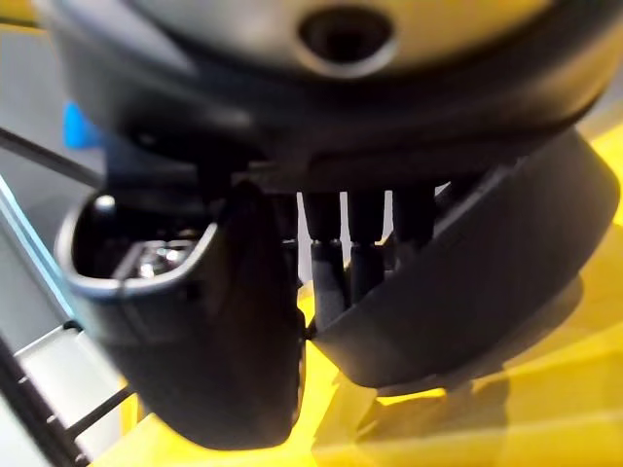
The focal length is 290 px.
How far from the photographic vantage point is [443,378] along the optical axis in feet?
0.28

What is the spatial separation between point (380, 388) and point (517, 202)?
69mm

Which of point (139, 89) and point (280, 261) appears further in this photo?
point (280, 261)

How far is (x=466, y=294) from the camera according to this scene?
0.08 m

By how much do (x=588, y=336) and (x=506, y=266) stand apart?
25 millimetres

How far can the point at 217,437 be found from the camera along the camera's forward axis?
0.07 m

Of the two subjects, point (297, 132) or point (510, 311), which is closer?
point (297, 132)

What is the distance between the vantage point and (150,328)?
0.05m

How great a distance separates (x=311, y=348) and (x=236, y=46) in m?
0.12

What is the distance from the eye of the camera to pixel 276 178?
0.06m

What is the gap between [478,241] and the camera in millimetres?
78

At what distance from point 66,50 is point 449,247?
88 mm

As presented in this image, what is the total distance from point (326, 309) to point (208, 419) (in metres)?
0.05

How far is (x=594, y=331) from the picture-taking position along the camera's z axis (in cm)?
7.3

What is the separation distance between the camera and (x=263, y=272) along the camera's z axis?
64 millimetres

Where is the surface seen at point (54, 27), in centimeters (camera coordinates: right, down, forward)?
(-4.0, -3.2, 4.4)

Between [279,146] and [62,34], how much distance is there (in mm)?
36

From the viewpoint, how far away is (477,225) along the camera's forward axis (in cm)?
7.8

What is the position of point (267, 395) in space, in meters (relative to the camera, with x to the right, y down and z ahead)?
(-0.012, 0.036, 0.068)

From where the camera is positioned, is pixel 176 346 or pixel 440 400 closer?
pixel 176 346

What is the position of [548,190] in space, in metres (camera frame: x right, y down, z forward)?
(0.060, -0.013, 0.077)
